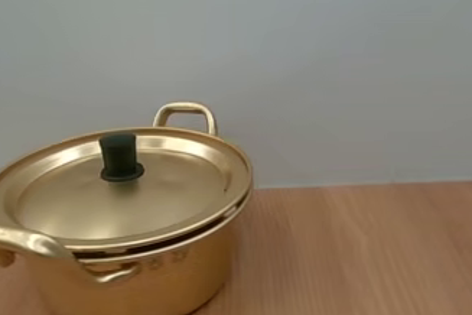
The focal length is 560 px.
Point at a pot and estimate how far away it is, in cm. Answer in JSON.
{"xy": [121, 262], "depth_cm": 29.0}
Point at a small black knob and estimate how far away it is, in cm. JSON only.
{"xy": [121, 153], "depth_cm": 34.0}
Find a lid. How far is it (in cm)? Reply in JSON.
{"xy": [132, 194], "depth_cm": 32.8}
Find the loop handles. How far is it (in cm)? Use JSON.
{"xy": [23, 243], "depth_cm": 27.5}
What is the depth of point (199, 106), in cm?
42.3
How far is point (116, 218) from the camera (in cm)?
30.6
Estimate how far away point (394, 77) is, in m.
0.457
